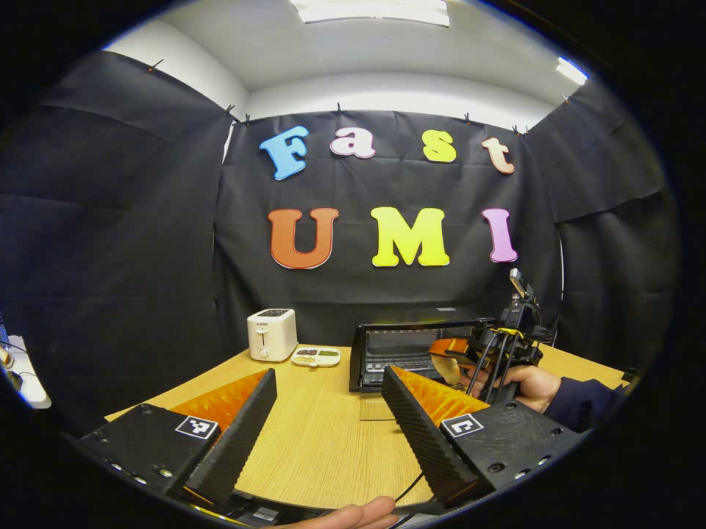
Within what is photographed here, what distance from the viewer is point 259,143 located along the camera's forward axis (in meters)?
0.98

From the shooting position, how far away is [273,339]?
0.59 meters

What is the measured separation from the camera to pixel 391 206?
0.96 m

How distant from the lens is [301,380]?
1.564 ft

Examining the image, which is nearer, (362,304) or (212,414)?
(212,414)

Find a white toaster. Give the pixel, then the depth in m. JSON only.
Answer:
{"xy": [272, 334], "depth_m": 0.588}

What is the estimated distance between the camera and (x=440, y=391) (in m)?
0.10

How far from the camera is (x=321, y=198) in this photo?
0.96m

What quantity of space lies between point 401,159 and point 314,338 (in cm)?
98.5

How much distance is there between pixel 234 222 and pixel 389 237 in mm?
652

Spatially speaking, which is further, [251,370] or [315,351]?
[315,351]

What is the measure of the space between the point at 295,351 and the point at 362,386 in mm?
340

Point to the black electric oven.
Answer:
(404, 351)

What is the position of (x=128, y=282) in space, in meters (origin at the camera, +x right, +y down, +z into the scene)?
(-0.672, 0.057, 0.463)

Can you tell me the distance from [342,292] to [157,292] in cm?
68.6

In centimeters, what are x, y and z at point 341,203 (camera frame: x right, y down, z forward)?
(-4.4, -28.9, 95.7)

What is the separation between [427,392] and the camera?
104 millimetres

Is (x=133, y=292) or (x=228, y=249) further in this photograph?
(x=228, y=249)

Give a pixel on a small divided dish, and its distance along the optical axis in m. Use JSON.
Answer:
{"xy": [316, 356], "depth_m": 0.629}

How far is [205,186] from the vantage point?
0.79m
